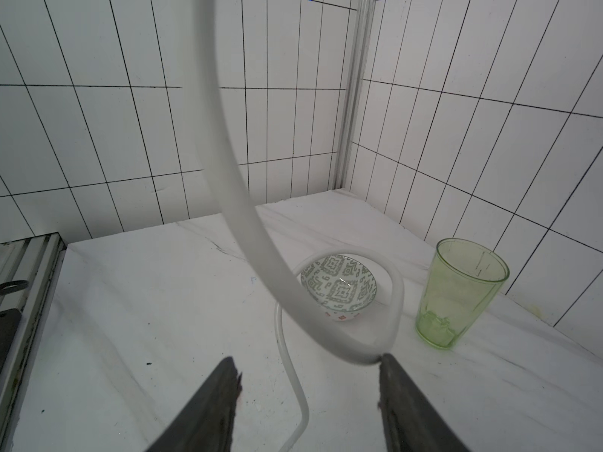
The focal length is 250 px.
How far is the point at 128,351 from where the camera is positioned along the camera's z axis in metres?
0.336

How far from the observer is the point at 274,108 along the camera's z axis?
2.060 feet

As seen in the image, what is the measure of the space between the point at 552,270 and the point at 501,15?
409 mm

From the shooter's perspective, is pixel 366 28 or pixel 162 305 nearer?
pixel 162 305

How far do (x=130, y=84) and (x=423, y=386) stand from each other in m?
0.665

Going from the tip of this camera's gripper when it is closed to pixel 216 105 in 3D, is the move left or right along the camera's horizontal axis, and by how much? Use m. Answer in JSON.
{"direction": "left", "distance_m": 0.023}

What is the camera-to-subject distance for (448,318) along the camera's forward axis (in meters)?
0.335

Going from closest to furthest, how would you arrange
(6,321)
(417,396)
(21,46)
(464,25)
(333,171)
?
(417,396) < (6,321) < (21,46) < (464,25) < (333,171)

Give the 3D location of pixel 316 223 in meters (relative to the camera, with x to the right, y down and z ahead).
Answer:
(0.036, -0.007, 0.636)

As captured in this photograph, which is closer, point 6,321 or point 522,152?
point 6,321

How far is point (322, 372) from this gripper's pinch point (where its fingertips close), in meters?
0.270

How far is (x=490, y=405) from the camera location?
12.37 inches

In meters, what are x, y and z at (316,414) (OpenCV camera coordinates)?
(0.018, 0.203, 0.292)

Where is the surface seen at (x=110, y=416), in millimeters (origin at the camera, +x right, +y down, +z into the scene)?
(-205, 191, 275)

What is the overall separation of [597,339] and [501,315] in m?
0.122

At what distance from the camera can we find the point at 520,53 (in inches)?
15.92

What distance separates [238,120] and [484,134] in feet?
1.685

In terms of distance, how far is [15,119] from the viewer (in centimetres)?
42.4

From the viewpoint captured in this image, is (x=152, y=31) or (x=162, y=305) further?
(x=152, y=31)

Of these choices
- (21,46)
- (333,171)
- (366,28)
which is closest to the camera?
(21,46)

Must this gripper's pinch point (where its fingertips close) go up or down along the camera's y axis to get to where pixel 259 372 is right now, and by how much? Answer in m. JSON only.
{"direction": "down", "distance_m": 0.124}

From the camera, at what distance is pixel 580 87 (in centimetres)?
35.5

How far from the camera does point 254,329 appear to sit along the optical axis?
1.234 ft

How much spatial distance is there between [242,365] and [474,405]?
297 millimetres

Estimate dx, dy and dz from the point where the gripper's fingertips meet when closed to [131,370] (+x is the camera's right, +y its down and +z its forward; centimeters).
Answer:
(-21.3, 11.6, 22.1)

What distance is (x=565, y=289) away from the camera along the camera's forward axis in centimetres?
40.7

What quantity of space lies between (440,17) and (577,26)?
0.225 m
